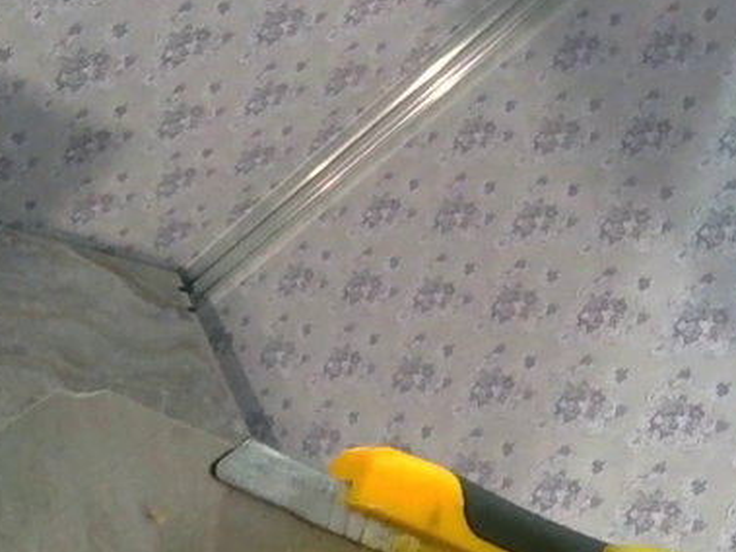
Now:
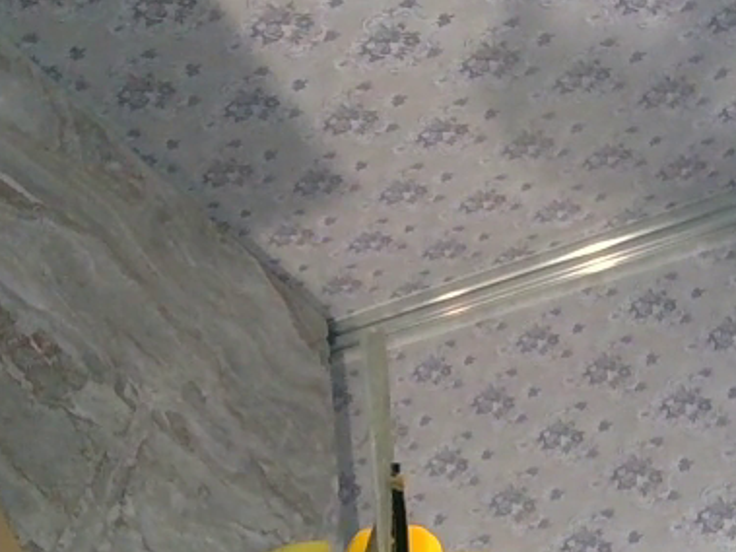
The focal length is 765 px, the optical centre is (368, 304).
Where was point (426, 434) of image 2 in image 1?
[312, 342]
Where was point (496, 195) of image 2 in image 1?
[275, 86]
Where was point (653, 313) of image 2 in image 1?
[477, 142]
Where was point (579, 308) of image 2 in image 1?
[408, 163]
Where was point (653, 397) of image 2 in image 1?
[503, 223]
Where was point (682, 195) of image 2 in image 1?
[460, 14]
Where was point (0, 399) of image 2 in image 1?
out of view
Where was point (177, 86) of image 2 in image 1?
out of view
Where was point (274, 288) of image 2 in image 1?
[98, 266]
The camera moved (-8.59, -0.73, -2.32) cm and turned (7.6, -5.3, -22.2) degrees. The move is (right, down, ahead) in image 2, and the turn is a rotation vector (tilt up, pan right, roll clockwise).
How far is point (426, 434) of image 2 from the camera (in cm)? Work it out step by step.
In image 1: (312, 342)
Lens distortion: small
Corrected for the turn = (312, 342) rotated by (-7.6, 5.3, 22.2) degrees = (351, 431)
Parallax in x = 351 - 426 = -75 px
Pixels from centre = 351 - 368 = -17 px
Depth = (focal length * move right - pixels from centre * move ahead) / parallax = (765 * (-8.59) - (-17) * (-2.32)) / (-75) = (-6571.35 - 39.44) / (-75) = -6610.79 / (-75) = 88.1 cm
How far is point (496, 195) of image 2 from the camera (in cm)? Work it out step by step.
In image 1: (275, 86)
Lens distortion: small
Corrected for the turn = (275, 86) rotated by (-7.6, 5.3, 22.2) degrees = (413, 186)
Parallax in x = 413 - 496 = -83 px
Pixels from centre = 413 - 368 = 45 px
Depth = (focal length * move right - pixels from centre * move ahead) / parallax = (765 * (-8.59) - 45 * (-2.32)) / (-83) = (-6571.35 - (-104.4)) / (-83) = -6466.95 / (-83) = 77.9 cm
